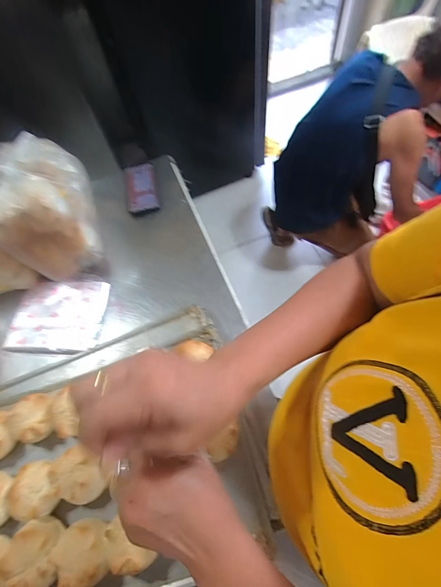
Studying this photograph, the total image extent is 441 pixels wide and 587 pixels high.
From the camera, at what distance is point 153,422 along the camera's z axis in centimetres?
17.8

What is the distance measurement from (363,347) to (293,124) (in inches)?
106.53

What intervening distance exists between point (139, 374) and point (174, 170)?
723 millimetres

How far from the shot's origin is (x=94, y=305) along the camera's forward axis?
0.61 m

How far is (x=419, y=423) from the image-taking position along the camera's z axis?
16.9 cm

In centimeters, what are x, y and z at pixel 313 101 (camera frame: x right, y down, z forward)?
(70.2, -143.9, 235.9)

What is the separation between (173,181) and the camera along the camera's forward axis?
0.77 metres

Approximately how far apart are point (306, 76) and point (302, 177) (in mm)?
1437

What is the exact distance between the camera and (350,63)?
97.6 cm

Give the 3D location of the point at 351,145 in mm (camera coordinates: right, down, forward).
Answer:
(418, -466, 984)

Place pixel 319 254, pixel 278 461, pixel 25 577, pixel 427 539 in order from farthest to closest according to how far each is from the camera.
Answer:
1. pixel 319 254
2. pixel 25 577
3. pixel 278 461
4. pixel 427 539

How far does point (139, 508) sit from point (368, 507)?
0.15 meters

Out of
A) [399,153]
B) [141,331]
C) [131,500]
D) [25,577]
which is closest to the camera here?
[131,500]

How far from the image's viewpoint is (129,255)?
0.68 meters

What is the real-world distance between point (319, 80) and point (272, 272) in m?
1.58

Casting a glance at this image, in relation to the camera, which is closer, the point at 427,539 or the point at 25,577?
the point at 427,539

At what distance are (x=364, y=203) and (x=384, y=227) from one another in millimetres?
211

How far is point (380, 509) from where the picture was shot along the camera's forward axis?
0.562ft

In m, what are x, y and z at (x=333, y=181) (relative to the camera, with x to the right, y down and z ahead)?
(0.404, -0.394, 1.090)

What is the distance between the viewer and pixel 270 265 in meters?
1.45

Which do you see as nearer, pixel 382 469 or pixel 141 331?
pixel 382 469

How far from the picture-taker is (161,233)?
70.6 cm

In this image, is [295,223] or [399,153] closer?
[399,153]
